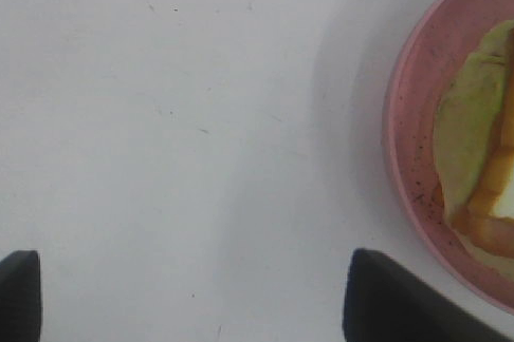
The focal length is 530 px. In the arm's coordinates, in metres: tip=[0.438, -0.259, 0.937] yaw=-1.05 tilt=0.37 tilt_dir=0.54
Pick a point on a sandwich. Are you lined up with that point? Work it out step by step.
Sandwich: at (492, 167)
Spot straight below the gripper: (189, 204)
Offset right in the image: about 0.154 m
Offset up in the image: about 0.026 m
Image right, in the arm's axes = (cos(yaw), sin(yaw)) = (cos(-1.05), sin(-1.05)) = (0.498, -0.867)
Image up, in the arm's axes = (-sin(yaw), cos(yaw)) = (0.867, 0.498)
Move = offset right * image right + offset up * image up = 0.154 * (0.498, -0.867) + 0.026 * (0.867, 0.498) = (0.099, -0.121) m
New position = tip + move = (0.438, -0.259) + (0.099, -0.121) = (0.537, -0.380) m
Distance to move = sqrt(0.099^2 + (-0.121)^2) = 0.156 m
Lined up (within 0.02 m)? 0.156 >= 0.02, so no
